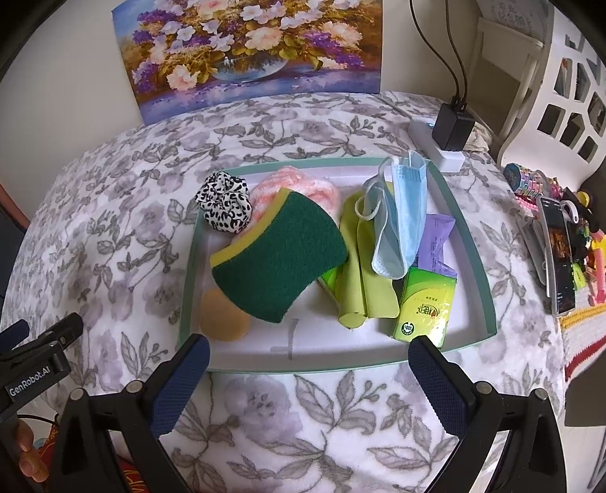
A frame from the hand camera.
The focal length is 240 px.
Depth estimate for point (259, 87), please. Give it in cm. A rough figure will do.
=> ~44 cm
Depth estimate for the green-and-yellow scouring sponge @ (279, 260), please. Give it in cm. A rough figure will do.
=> ~17 cm
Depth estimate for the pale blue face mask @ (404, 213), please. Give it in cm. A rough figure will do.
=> ~17 cm
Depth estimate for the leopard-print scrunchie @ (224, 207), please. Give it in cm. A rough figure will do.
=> ~23 cm
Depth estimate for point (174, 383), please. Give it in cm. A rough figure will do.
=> ~7 cm
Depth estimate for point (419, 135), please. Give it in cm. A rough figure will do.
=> ~33 cm
